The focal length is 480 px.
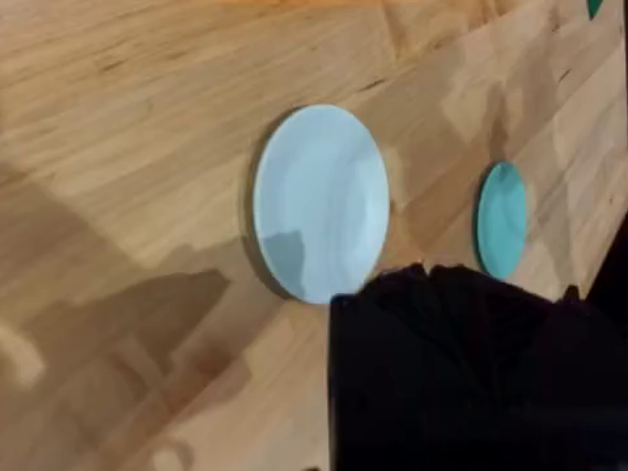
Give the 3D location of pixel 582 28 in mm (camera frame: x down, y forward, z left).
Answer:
(-280, 642, -363)

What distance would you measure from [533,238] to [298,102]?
0.393 metres

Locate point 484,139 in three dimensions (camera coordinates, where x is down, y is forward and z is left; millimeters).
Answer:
(-89, 442, -159)

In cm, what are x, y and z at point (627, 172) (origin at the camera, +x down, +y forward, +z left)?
(-12.1, 90.3, -59.7)

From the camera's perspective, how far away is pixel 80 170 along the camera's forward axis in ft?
0.606

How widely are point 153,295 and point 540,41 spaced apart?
0.517 meters

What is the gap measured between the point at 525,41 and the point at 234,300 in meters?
0.438

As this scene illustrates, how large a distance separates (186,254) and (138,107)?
0.219ft

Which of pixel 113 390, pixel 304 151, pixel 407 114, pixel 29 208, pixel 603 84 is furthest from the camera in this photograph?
pixel 603 84

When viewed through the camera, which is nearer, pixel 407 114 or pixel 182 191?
pixel 182 191

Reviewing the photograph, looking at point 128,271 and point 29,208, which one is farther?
point 128,271

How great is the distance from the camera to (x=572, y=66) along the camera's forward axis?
2.029 feet

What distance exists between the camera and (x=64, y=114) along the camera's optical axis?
7.08 inches

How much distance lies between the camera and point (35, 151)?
0.173m

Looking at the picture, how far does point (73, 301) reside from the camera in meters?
0.185

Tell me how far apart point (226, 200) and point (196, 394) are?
3.70 inches

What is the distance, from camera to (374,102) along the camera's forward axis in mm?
318

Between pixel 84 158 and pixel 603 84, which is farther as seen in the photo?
pixel 603 84

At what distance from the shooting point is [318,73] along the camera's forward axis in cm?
27.8

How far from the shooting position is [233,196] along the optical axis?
0.779 feet

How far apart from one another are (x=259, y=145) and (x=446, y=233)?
0.210 m

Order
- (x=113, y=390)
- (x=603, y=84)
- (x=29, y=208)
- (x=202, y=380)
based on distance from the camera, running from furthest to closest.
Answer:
(x=603, y=84) → (x=202, y=380) → (x=113, y=390) → (x=29, y=208)

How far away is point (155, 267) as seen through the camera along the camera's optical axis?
0.208 meters
